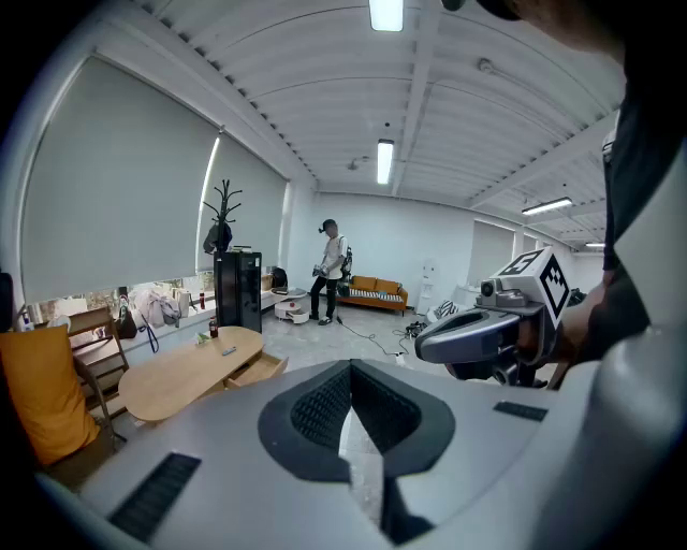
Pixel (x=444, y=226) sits 3.39 m from the camera.
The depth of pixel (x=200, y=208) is 1.38 m.
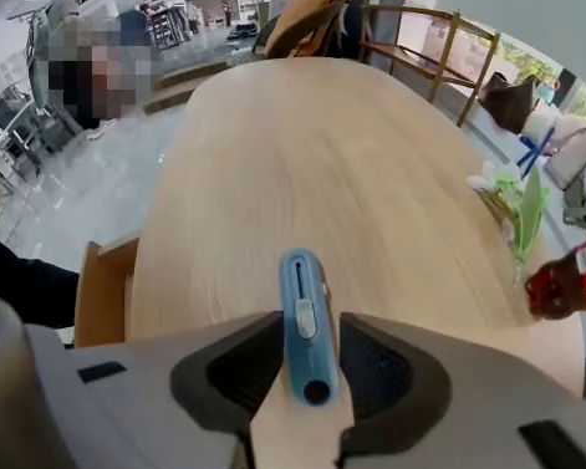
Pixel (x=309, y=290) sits 0.13 m from the camera.
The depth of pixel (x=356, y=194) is 0.18 m.
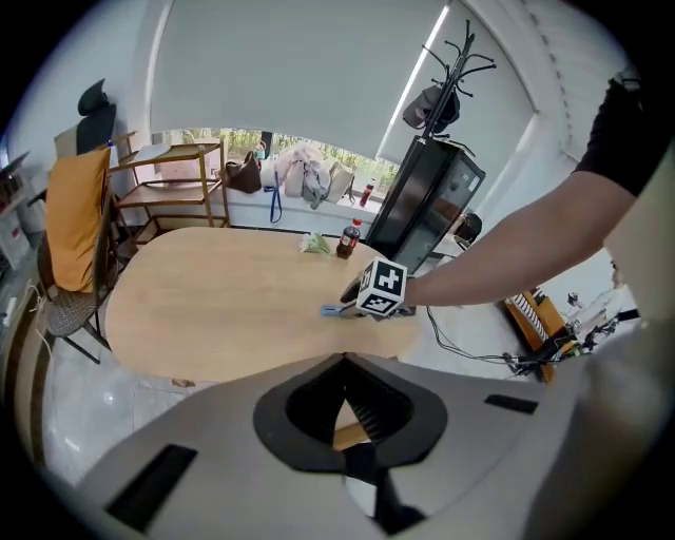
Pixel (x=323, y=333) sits 0.37 m from the camera.
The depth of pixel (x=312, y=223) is 1.20 m.
